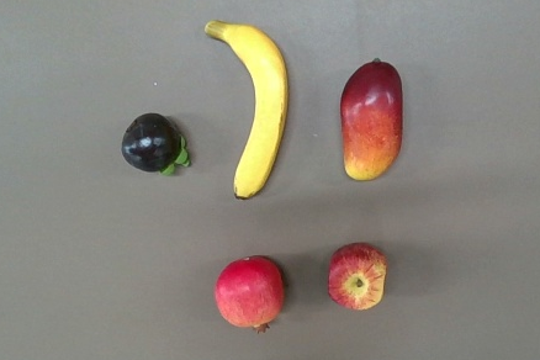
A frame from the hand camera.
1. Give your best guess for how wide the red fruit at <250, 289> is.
2.9 inches
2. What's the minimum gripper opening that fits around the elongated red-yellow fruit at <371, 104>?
2.4 inches
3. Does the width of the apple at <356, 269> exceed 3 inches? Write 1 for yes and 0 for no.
0
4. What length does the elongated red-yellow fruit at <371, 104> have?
4.6 inches
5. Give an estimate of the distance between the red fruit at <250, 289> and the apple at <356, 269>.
4.6 inches
